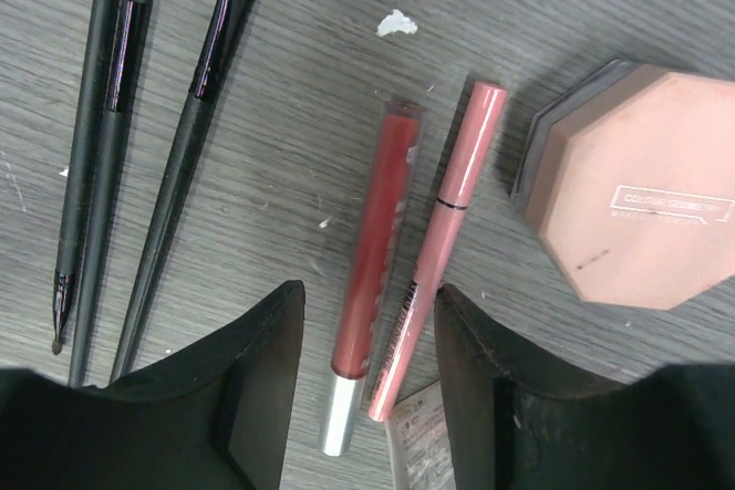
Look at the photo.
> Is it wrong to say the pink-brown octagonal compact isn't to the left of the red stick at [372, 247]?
No.
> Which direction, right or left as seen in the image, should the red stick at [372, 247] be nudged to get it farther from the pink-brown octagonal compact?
Left.
